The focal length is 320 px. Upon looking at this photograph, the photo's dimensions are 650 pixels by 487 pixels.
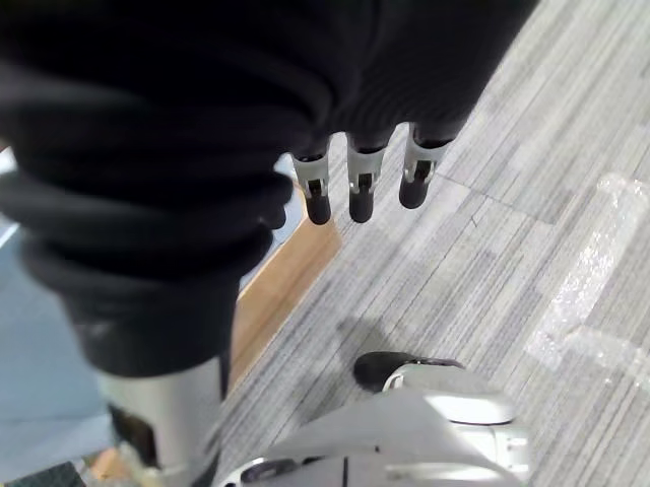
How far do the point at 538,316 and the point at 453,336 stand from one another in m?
0.131

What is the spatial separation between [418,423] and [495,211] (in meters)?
0.467

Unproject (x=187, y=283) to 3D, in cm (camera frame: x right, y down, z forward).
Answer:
(-2.4, 0.5, 6.3)

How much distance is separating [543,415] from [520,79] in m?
0.592

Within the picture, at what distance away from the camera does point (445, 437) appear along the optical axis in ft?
0.591

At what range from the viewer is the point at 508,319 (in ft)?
1.653

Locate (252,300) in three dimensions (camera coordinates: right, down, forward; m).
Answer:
(-0.087, 0.063, 0.488)

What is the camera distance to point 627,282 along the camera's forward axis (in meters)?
0.481

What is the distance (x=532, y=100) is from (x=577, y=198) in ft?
0.676

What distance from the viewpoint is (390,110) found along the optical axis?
0.284 ft

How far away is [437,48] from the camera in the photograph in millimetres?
68

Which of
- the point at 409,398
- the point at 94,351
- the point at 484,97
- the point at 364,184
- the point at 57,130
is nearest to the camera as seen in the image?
the point at 57,130

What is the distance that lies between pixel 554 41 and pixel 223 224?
857mm

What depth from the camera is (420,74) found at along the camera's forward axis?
7.5 cm

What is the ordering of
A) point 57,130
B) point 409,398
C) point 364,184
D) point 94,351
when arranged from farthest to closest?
1. point 409,398
2. point 364,184
3. point 94,351
4. point 57,130

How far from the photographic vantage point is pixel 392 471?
145mm

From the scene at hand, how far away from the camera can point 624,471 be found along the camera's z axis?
1.368 ft

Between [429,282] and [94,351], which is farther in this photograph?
[429,282]

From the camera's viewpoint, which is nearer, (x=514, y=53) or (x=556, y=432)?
(x=556, y=432)

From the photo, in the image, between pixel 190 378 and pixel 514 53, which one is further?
pixel 514 53

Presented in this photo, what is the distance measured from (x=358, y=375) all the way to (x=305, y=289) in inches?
6.81

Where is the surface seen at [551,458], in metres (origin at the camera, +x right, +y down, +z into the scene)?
(0.338, 0.277, 0.443)

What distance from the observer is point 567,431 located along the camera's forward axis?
448 mm
